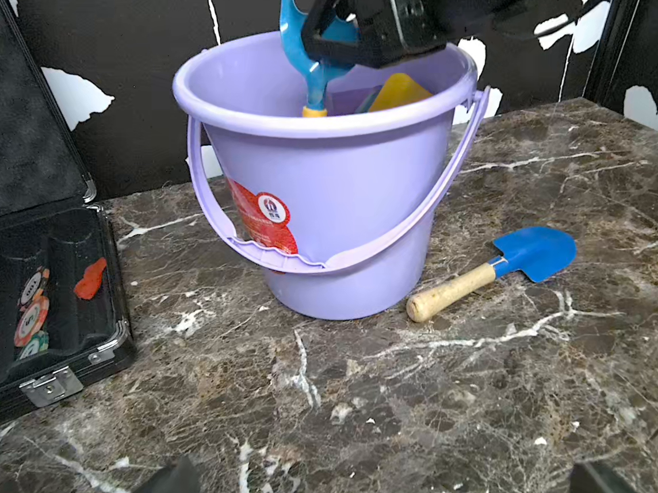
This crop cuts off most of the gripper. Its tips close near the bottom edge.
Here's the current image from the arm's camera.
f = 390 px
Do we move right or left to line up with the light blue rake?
left
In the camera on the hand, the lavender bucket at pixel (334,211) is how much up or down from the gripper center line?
up 0.2cm
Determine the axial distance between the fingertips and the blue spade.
roughly 28.3cm
